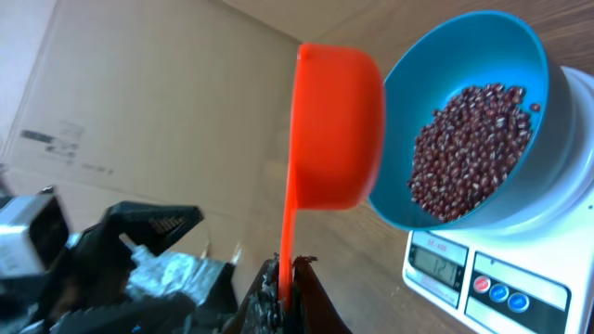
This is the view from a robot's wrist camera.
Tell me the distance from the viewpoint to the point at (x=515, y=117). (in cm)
The camera is 22.8 cm from the point at (x=515, y=117).
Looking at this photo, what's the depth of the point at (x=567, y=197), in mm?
194 mm or so.
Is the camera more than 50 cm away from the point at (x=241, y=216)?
yes
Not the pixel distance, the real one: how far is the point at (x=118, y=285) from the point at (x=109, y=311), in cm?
roughly 7.9 cm
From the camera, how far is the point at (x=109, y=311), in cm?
About 19.5 cm.
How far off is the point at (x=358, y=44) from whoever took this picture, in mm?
Close to 623 mm.
